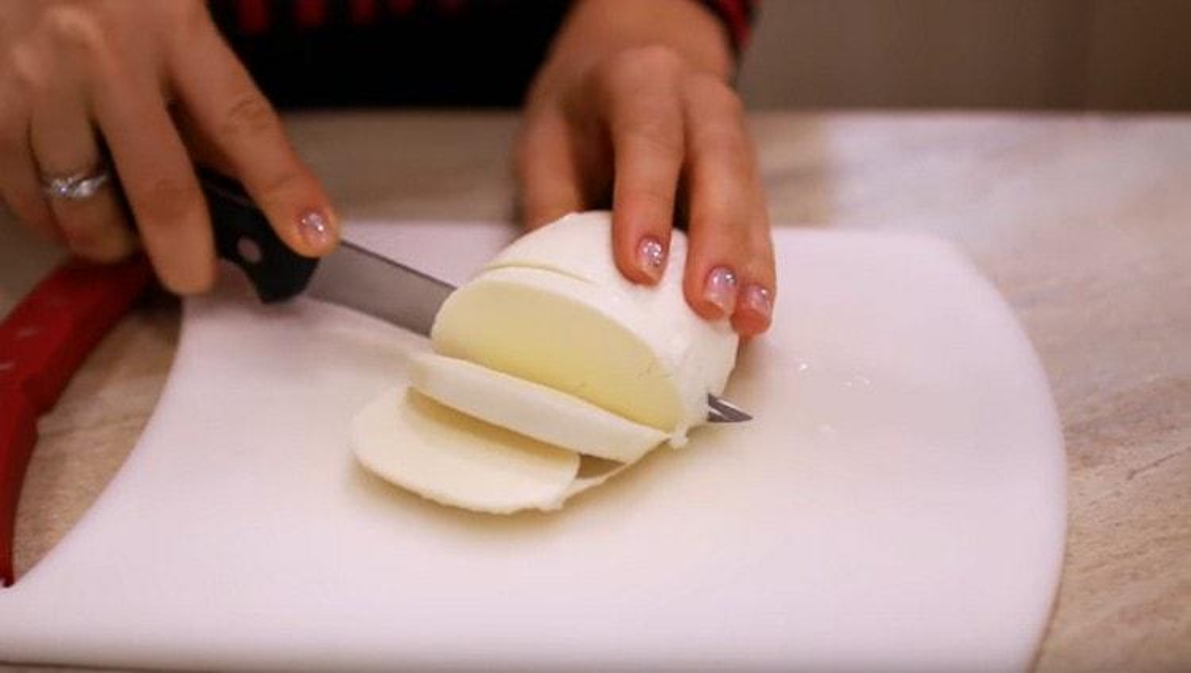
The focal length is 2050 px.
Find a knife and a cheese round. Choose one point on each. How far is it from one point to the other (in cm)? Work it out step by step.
Knife: pixel (340, 272), depth ≈ 66.0 cm
Cheese round: pixel (589, 326), depth ≈ 58.2 cm
Offset in the image plane ≈ 8.2 cm
Depth offset = 66.0 - 58.2 = 7.8 cm
Distance = √(offset in the image plane² + depth offset²) = √(8.2² + 7.8²) = 11.3 cm
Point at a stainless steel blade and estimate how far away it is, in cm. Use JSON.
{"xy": [415, 299], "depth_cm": 64.5}
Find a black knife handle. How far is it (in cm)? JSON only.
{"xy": [253, 240], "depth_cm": 66.1}
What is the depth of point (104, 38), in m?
0.63
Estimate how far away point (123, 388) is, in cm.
65.3
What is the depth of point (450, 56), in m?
0.86
